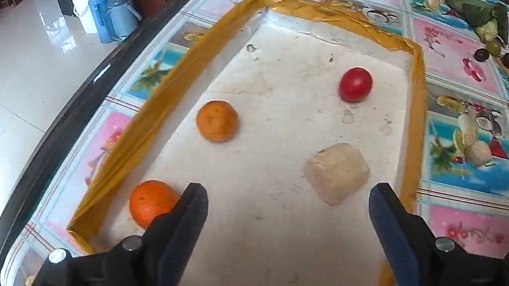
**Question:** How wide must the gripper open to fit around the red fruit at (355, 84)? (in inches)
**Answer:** 1.2 in

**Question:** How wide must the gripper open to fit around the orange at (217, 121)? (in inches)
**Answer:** 1.3 in

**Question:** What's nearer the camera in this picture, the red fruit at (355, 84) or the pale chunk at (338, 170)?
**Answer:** the pale chunk

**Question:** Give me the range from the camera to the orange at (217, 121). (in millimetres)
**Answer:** 201 mm

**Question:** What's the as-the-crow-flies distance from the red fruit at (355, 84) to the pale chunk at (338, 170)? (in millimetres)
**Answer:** 95 mm

